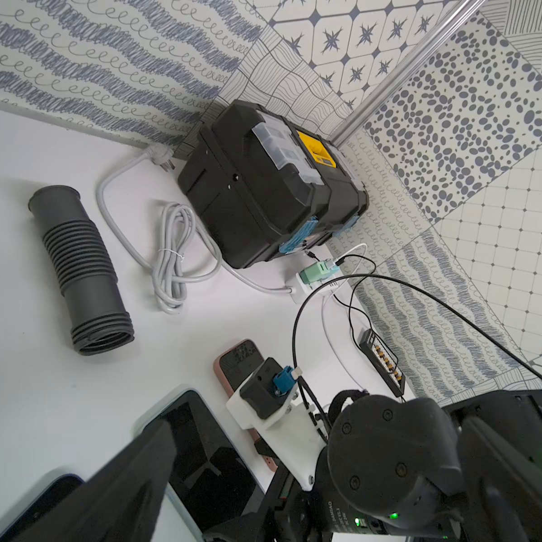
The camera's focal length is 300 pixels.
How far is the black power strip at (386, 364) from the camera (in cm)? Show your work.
True size ≈ 14.4 cm
Edges: (363, 333), (404, 388)
Size in the image = √((404 − 363)² + (388 − 333)²) = 69 px
Depth = focal length × true size / size in the image = 300 × 14.4 / 69 = 62.6 cm
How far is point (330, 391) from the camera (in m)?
0.504
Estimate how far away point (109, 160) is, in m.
0.425
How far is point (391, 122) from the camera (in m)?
0.784
